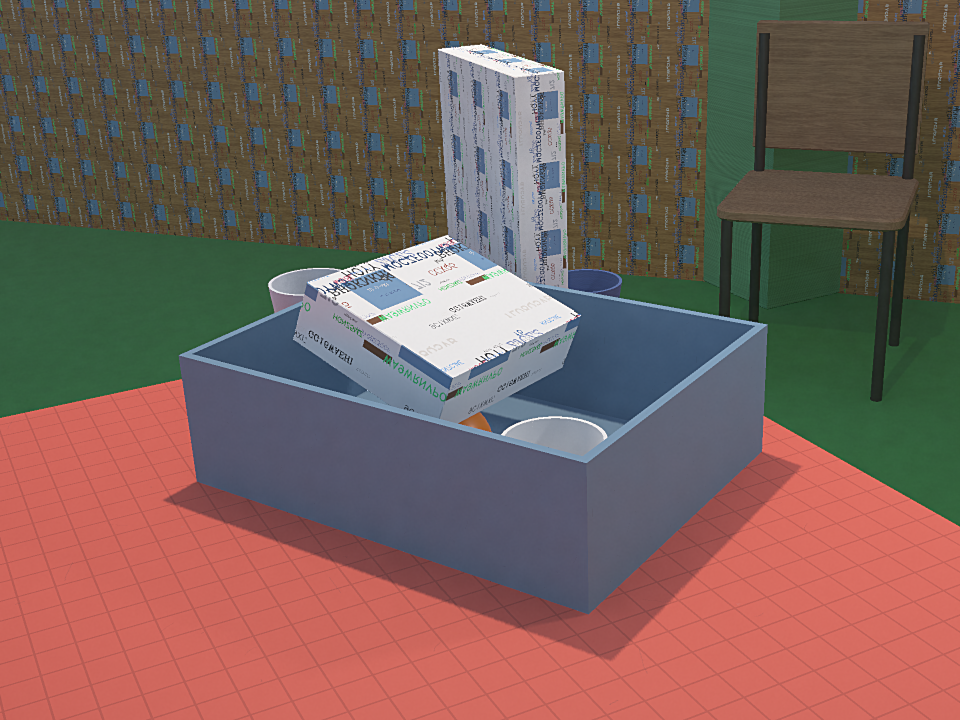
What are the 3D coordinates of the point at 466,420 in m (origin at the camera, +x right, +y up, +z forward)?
(-0.011, -0.050, 1.053)

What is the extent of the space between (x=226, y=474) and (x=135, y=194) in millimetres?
3879

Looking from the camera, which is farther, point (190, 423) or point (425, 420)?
point (190, 423)

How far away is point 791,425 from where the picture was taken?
3.020 meters

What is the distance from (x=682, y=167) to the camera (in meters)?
3.900

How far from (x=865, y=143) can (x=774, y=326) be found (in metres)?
0.589

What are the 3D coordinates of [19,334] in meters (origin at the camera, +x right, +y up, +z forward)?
(-1.382, 0.076, 3.836)

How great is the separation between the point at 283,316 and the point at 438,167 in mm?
3115

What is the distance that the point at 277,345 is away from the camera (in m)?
1.168

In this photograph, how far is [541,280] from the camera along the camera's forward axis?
1.245 meters

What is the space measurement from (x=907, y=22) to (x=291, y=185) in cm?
217.7

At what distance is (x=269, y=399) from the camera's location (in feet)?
3.384

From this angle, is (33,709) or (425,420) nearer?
(33,709)

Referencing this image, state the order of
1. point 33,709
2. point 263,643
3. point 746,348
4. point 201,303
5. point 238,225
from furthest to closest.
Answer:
point 238,225 > point 201,303 > point 746,348 > point 263,643 > point 33,709

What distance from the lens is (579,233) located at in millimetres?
4114

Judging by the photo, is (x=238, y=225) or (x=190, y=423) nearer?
(x=190, y=423)

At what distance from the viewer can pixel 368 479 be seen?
995 millimetres

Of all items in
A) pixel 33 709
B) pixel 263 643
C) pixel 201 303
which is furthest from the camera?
pixel 201 303

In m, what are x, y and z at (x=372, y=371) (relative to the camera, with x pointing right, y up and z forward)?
(-0.087, -0.009, 1.034)

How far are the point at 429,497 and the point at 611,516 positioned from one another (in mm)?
142

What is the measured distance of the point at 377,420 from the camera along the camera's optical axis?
96.7 cm

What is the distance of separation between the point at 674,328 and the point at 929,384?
7.485ft

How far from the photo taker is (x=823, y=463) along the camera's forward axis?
1.105 meters
